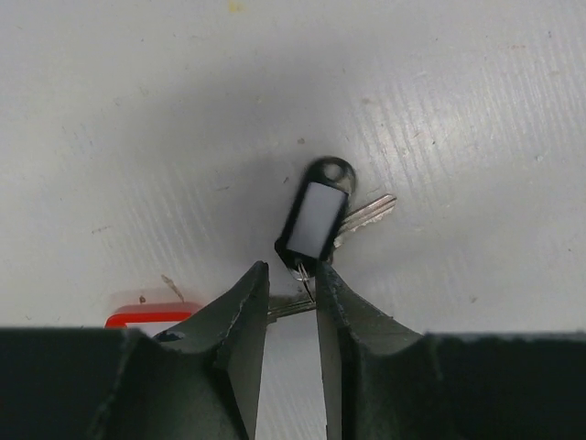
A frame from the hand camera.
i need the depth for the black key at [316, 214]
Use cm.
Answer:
14.8 centimeters
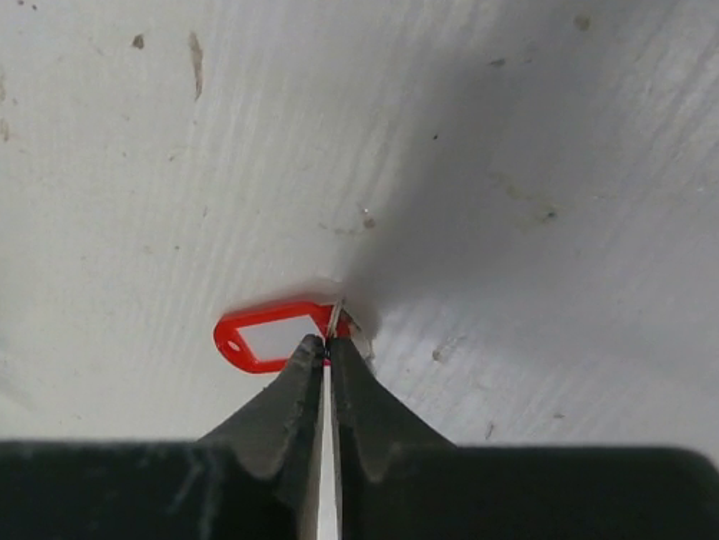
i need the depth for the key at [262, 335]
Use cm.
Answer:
17.1 centimeters
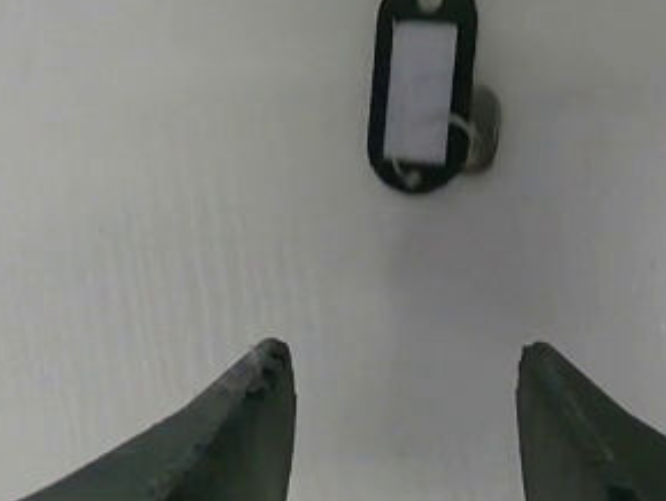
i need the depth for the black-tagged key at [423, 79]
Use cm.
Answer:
19.4 centimeters
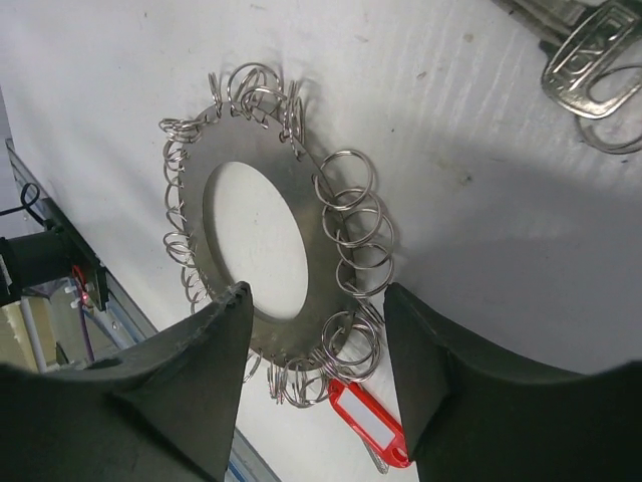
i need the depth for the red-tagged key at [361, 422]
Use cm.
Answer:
18.1 centimeters
